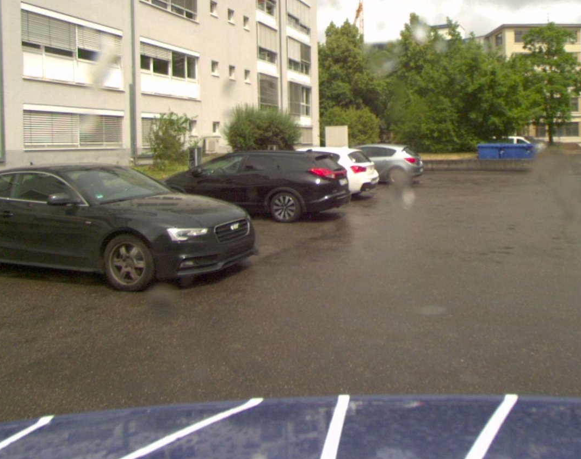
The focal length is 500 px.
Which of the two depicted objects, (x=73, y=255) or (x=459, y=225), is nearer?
(x=73, y=255)

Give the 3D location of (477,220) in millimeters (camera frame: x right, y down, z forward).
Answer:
(3762, -183, 9602)

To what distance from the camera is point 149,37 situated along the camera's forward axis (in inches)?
789

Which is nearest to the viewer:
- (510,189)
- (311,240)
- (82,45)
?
(311,240)

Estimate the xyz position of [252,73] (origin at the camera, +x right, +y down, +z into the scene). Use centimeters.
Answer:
(-207, -905, 2808)

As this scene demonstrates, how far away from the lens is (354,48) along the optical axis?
44.5 metres

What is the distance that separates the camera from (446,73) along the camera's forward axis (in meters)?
28.7

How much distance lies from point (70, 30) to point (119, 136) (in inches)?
167

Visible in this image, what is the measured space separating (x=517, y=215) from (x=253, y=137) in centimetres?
1249

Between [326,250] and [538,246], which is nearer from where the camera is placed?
[538,246]

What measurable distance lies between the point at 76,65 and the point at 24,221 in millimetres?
13209

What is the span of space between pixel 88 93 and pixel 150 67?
367 centimetres

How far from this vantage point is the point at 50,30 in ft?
52.5

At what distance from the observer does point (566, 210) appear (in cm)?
1044

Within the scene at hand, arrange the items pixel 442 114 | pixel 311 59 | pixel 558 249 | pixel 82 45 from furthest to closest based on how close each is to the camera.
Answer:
pixel 311 59 > pixel 442 114 > pixel 82 45 > pixel 558 249

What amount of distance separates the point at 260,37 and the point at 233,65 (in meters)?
3.86

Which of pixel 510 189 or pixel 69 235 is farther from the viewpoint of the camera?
pixel 510 189

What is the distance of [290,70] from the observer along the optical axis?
3296cm

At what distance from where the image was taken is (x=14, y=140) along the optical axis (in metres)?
15.5

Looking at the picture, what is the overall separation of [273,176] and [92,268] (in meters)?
4.90

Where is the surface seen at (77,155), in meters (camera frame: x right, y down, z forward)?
(-7.09, -2.60, 17.54)

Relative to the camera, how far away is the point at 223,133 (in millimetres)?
25799

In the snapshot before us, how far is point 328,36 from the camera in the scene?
54811 mm
